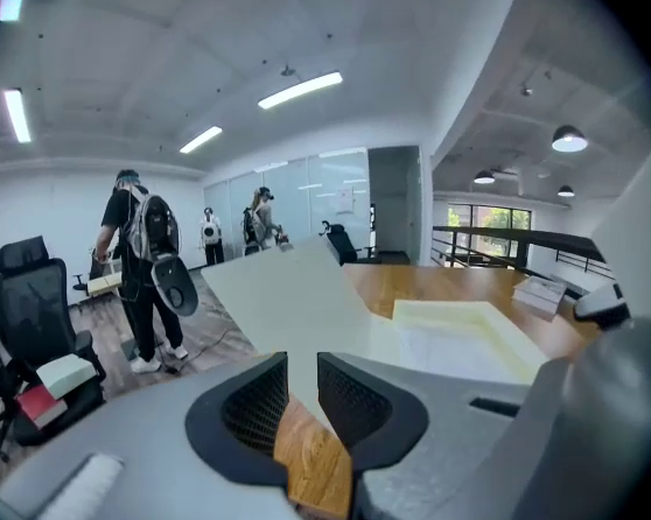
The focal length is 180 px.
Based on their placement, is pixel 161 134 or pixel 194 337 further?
pixel 161 134

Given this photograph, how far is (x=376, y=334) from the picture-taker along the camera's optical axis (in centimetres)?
36.5

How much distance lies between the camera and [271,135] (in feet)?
10.035

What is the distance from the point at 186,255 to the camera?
3648 millimetres

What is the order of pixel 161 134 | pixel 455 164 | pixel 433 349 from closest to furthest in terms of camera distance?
pixel 433 349 < pixel 161 134 < pixel 455 164

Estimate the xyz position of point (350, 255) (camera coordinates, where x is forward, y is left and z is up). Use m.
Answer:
(2.769, -0.396, 0.066)

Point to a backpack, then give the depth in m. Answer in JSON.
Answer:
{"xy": [155, 227], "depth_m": 0.857}

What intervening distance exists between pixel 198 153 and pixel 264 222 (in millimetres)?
3358

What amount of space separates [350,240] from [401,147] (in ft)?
5.971

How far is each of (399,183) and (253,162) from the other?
399.5 cm

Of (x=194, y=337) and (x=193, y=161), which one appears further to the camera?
(x=193, y=161)

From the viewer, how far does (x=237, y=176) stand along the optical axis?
3.489 m

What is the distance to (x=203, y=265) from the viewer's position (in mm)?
4104

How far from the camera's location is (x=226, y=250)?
156.50 inches

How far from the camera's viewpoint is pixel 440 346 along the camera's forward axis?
0.982ft

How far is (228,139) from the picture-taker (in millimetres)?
3238

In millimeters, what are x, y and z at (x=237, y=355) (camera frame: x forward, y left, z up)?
(1255, 735, -813)

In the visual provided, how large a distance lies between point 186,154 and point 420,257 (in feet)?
17.980
